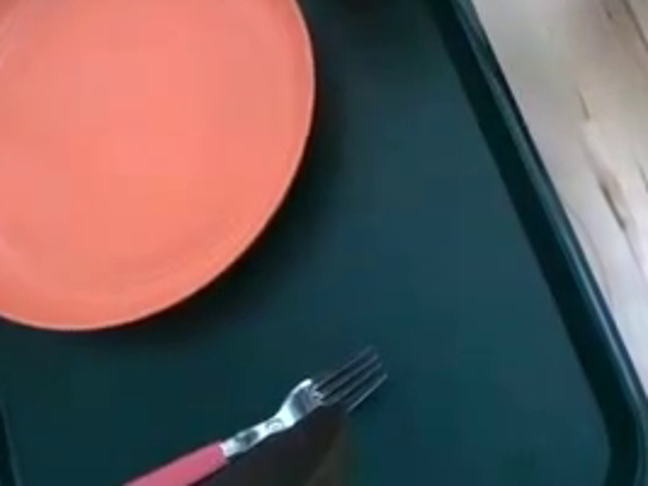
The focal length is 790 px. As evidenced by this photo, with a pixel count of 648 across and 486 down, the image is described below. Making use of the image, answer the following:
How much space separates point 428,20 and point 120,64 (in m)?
0.186

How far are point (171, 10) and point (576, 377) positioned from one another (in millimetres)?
318

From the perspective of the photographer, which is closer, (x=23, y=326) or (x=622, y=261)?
(x=622, y=261)

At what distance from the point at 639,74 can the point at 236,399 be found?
0.277 m

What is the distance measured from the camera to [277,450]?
3.41 inches

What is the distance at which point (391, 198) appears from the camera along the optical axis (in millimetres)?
429

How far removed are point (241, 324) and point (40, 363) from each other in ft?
0.399

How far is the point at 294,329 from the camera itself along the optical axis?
0.424 meters

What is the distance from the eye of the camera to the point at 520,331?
389mm

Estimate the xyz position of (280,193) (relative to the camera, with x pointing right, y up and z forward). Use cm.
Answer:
(-2.0, 2.4, 40.3)

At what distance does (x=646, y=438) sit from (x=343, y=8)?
294mm

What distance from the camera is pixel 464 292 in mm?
403

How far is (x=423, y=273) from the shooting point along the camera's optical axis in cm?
41.2

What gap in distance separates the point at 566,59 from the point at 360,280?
0.541ft

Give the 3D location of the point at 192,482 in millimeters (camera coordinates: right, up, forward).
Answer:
(-68, -126, 414)

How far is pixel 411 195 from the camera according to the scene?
0.426 m

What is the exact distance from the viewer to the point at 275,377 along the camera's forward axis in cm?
41.9

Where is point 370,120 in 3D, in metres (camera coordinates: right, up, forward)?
(0.027, 0.068, 0.445)

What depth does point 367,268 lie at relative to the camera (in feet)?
1.383

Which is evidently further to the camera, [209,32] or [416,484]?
[209,32]
